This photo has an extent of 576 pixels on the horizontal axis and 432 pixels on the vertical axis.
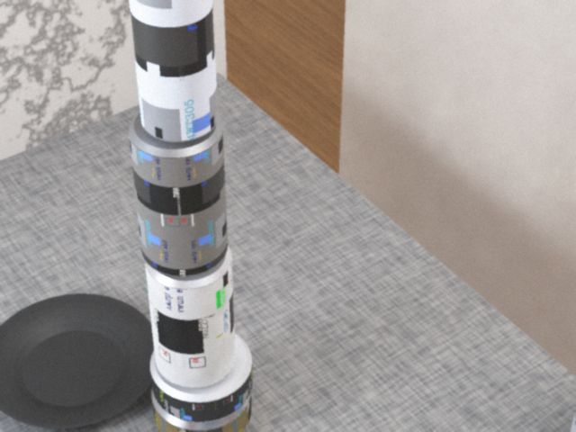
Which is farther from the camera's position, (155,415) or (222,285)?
(155,415)

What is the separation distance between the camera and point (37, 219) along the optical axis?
123.1 cm

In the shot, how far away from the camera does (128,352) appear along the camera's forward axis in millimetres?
1086

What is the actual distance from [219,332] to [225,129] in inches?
17.67

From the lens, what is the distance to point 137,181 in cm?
84.9

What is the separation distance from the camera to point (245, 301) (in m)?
1.14

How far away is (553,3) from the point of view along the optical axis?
3.968 ft

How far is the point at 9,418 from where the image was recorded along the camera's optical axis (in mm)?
1038

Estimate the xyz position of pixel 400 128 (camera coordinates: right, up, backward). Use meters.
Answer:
(0.145, 0.112, -1.531)

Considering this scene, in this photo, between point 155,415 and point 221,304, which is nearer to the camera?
point 221,304

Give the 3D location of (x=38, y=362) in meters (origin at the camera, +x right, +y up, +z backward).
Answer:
(-0.226, -0.132, -1.081)

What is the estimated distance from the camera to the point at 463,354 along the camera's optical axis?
3.591ft

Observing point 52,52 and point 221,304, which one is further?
point 52,52

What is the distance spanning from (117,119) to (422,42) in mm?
371

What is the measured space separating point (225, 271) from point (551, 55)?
1.676 ft

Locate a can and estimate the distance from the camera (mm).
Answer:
(180, 201), 840 mm

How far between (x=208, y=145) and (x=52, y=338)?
0.36 metres

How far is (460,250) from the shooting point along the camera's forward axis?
5.020 feet
